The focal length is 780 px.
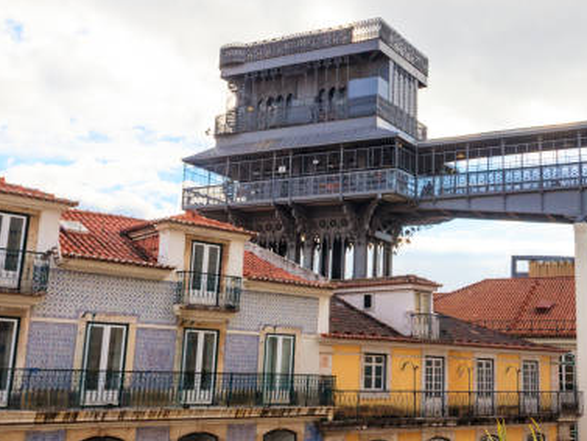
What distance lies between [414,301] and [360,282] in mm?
3010

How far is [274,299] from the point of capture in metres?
26.3

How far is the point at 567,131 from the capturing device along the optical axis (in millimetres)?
35465

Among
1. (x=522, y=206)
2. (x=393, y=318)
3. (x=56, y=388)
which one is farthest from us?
(x=522, y=206)

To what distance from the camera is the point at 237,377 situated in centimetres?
2471

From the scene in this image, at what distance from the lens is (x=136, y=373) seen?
74.0 ft

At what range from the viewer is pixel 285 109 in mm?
44695

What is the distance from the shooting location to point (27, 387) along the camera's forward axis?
20.5 meters

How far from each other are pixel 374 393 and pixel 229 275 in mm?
6980

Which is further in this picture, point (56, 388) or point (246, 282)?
point (246, 282)

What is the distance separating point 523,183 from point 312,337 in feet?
49.8

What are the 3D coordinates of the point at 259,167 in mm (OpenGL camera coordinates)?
(-1902, 2975, -43738)

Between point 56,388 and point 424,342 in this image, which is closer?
point 56,388

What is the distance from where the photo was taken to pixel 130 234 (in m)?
26.0

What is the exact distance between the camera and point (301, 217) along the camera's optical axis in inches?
1637

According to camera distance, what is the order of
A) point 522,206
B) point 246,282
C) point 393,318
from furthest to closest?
point 522,206 → point 393,318 → point 246,282

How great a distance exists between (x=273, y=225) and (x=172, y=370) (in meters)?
20.4

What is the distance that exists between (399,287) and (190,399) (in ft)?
34.8

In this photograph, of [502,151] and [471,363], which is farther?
[502,151]

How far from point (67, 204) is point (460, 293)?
99.0 ft

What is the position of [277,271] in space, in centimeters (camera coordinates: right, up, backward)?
(-54, -182, -2769)

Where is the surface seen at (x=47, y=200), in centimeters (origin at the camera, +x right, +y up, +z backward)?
(-664, 55, -2154)

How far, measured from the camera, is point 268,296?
26.2 m
